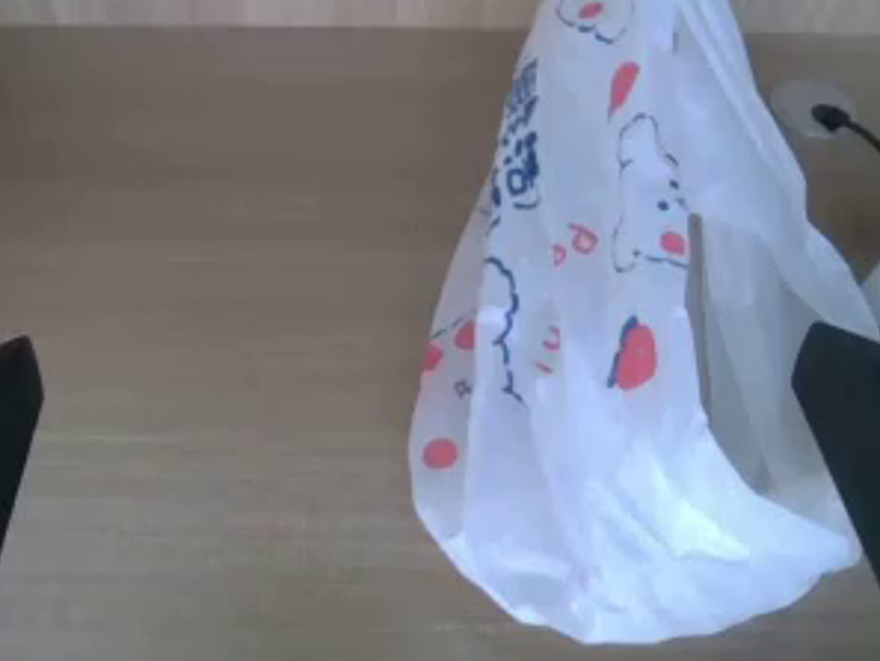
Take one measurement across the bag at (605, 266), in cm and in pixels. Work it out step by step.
Physical size ~ 20.8 cm
Edges: (454, 256), (853, 283)
Size in the image = sqrt((853 - 454)**2 + (283 - 256)**2) = 400 px
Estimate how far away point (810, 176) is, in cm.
62.5
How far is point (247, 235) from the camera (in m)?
0.592
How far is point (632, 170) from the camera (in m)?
0.416
